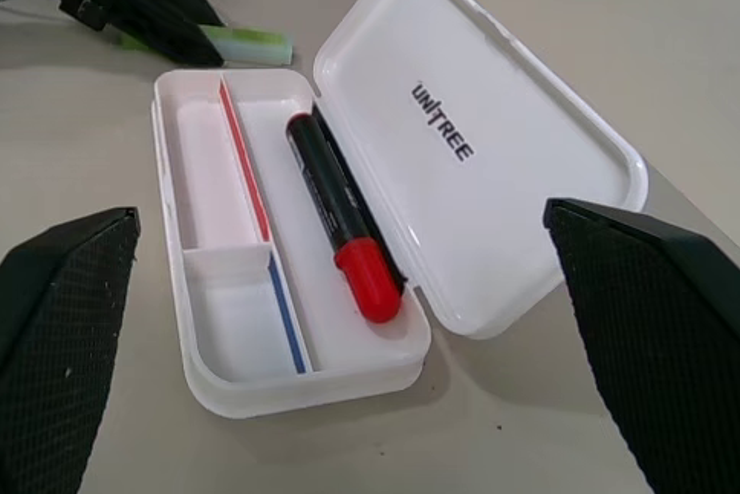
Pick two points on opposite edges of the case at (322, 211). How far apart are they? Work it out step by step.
True span ≈ 15.9 cm
Edge pixels: (173, 287), (567, 87)
Span in pixels = sqrt((567 - 173)^2 + (287 - 87)^2) = 442 px
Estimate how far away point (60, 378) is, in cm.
6.9
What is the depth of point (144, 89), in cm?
35.3
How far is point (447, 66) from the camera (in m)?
0.261
